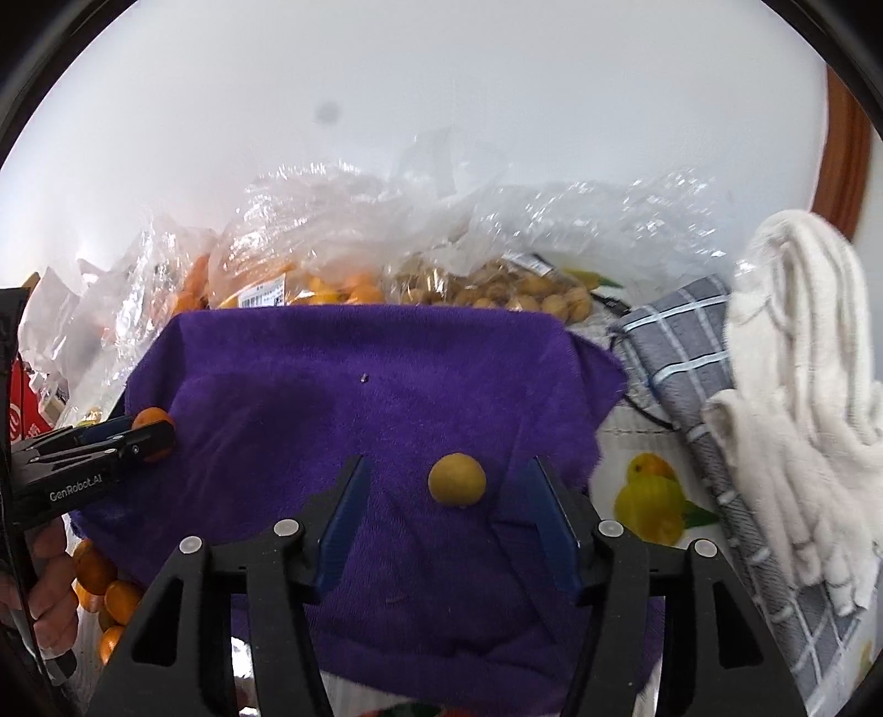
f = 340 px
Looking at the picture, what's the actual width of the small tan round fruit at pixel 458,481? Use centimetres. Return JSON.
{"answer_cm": 2.7}

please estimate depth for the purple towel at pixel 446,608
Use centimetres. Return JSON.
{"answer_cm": 12.8}

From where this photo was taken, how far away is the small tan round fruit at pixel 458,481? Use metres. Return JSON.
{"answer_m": 0.152}

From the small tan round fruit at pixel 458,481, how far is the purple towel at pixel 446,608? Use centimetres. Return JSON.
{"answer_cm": 6.2}

